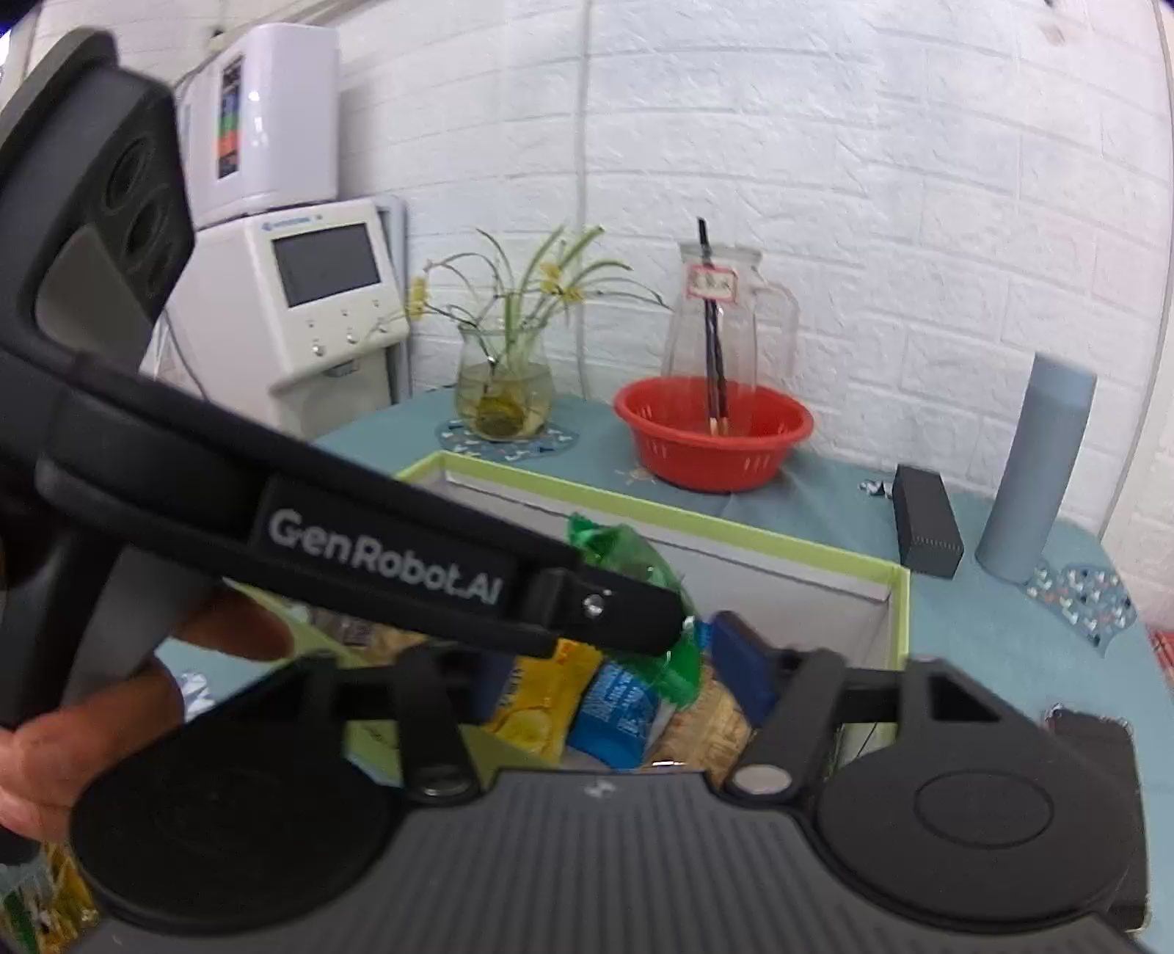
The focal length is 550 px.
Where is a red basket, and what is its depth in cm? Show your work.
Pixel: (687, 459)
Endpoints: (629, 425), (790, 446)
Size in the image = √((790 − 629)² + (446 − 425)²) = 162 px
Physical size ≈ 13.6 cm
Distance = focal length × physical size ÷ size in the image = 550 × 13.6 ÷ 162 = 46.2 cm
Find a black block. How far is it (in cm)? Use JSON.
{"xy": [927, 531], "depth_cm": 37.7}
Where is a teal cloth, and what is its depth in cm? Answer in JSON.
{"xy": [972, 621], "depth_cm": 32.0}
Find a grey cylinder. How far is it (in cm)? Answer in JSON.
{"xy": [1057, 398], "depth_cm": 29.6}
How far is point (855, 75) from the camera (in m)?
0.378
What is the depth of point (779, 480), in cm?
50.5
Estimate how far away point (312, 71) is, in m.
0.499
